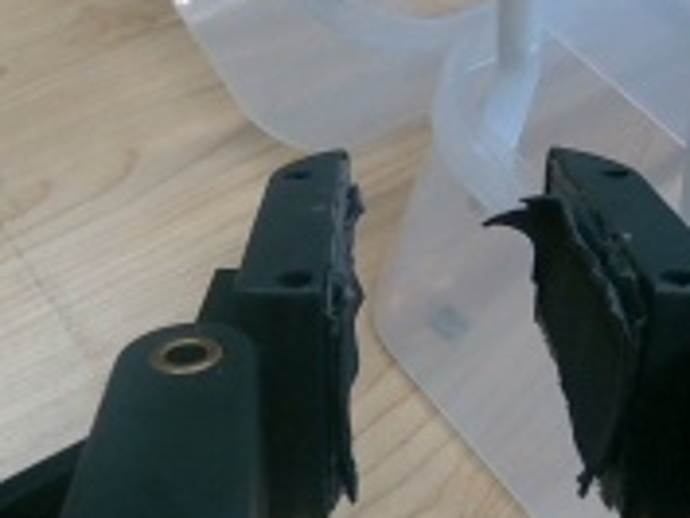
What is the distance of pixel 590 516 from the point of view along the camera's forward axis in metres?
0.26

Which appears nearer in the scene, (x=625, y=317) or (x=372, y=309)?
(x=625, y=317)

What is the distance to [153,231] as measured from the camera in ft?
0.94

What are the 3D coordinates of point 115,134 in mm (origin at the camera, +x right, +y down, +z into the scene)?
(-83, -46, 310)

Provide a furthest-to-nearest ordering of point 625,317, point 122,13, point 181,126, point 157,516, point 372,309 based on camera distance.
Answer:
point 122,13, point 181,126, point 372,309, point 625,317, point 157,516

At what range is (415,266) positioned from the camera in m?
0.26

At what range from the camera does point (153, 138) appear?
0.31 metres

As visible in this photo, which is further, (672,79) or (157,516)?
(672,79)

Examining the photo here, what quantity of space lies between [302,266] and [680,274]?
3.8 cm

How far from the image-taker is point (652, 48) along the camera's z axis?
0.17m

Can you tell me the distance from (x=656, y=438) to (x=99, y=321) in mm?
209

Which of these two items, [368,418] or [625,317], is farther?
[368,418]

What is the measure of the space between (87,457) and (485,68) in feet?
0.53

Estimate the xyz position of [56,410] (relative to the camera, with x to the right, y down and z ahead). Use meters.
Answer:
(-0.081, 0.043, 0.244)

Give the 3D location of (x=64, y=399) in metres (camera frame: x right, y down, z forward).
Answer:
(-0.080, 0.040, 0.246)

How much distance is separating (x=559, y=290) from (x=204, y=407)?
2.03 inches

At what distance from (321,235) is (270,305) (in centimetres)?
1.4

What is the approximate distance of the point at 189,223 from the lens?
0.961ft

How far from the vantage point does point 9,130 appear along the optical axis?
301mm

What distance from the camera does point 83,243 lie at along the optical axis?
0.28 m

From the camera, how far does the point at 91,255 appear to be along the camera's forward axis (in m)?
0.28

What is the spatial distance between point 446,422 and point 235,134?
0.14 meters

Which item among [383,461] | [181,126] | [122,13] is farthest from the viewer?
[122,13]
